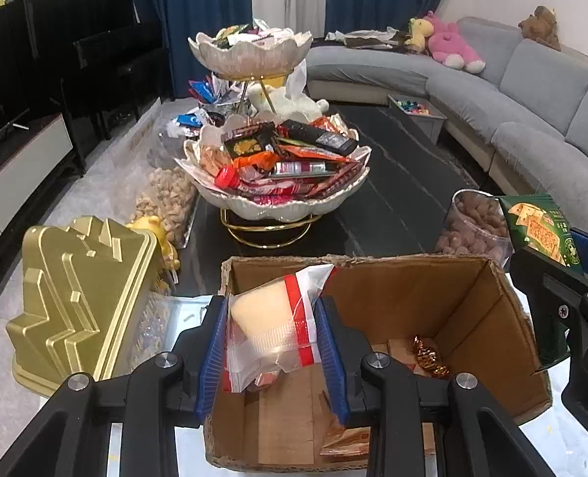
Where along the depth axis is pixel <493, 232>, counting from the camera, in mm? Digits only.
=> 308
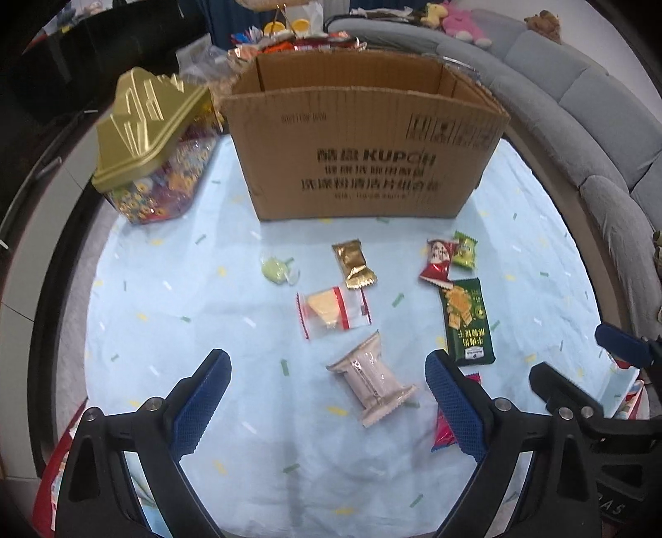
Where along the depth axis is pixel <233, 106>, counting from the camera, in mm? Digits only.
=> 140
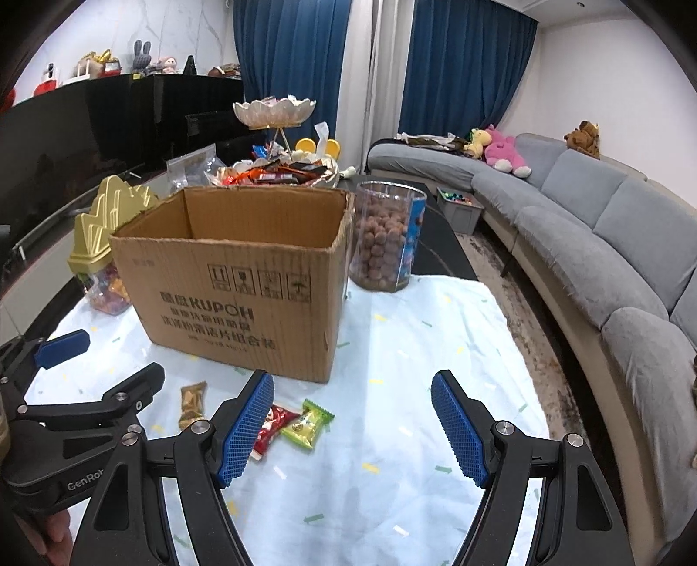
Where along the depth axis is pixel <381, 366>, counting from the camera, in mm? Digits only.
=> 284
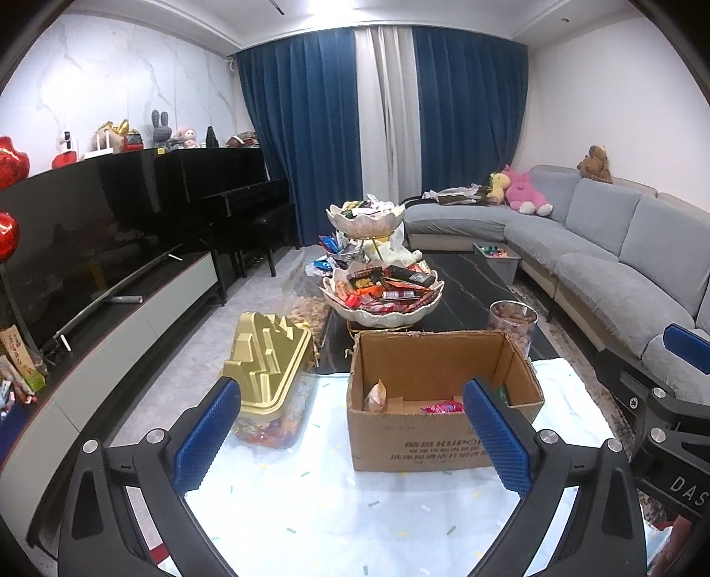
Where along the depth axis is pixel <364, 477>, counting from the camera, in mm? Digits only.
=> 334
